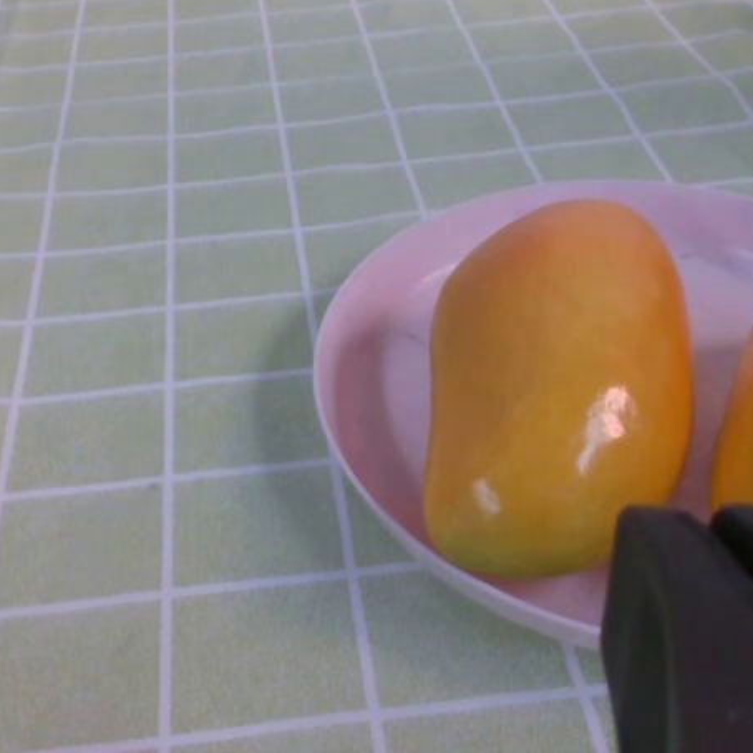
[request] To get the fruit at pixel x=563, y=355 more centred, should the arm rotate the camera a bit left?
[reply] no
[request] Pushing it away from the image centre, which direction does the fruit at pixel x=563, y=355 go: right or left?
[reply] right
